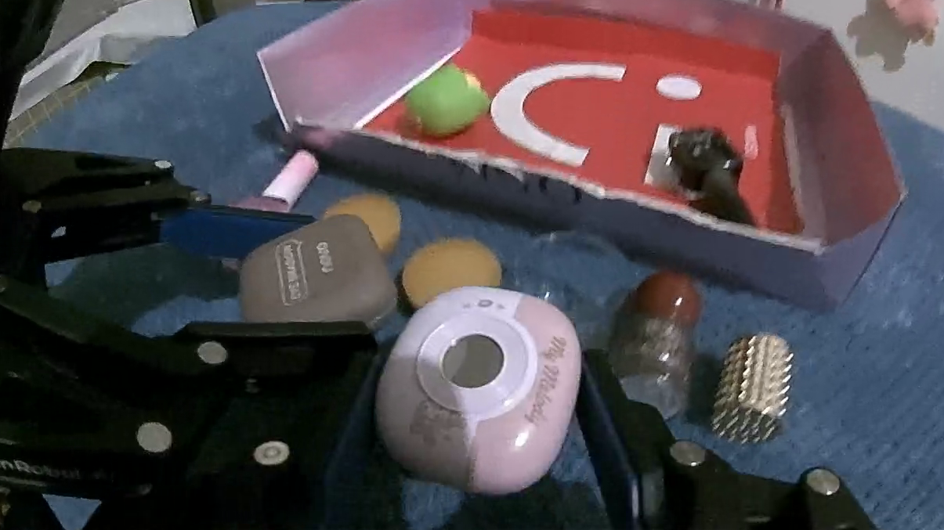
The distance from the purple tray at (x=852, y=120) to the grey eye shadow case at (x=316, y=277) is 26.3 centimeters.
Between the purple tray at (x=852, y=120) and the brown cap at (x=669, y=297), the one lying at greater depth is the purple tray.
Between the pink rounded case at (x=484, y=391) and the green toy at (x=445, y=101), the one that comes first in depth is the pink rounded case.
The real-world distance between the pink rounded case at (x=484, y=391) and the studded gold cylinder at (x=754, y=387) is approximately 9.3 centimeters.
